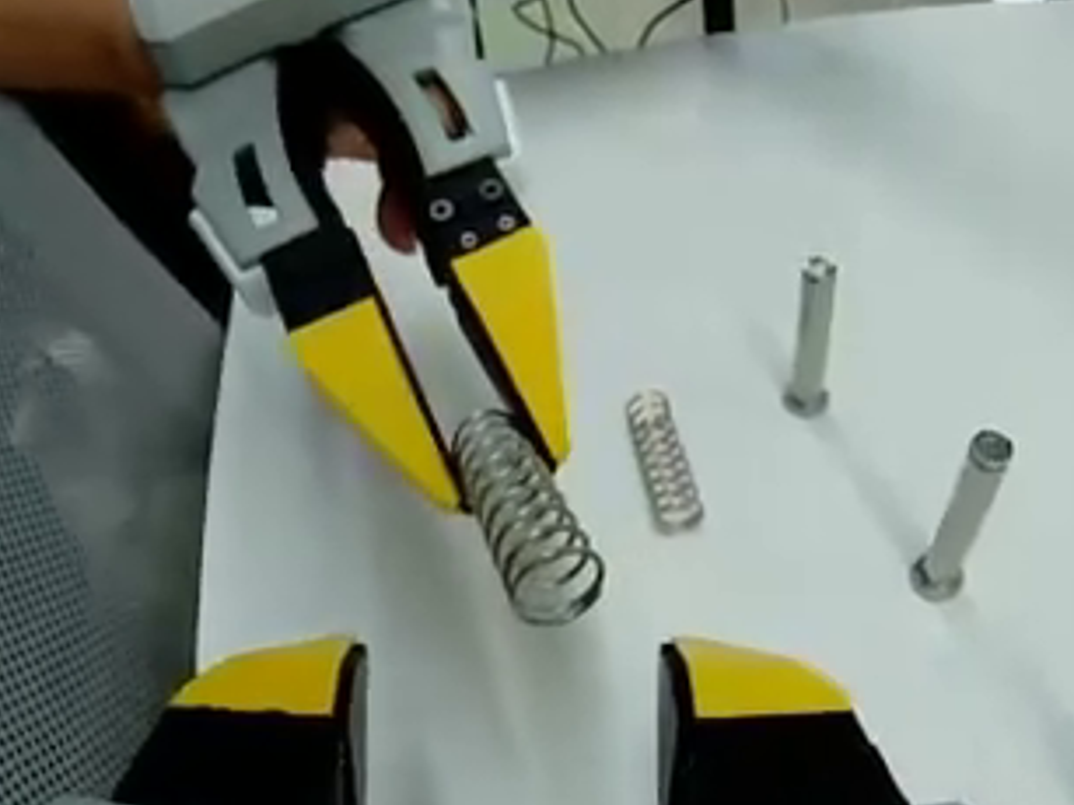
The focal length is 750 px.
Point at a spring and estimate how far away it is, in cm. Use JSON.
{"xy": [540, 547], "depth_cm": 12.5}
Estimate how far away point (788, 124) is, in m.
0.44
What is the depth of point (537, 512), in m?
0.13
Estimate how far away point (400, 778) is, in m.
0.17
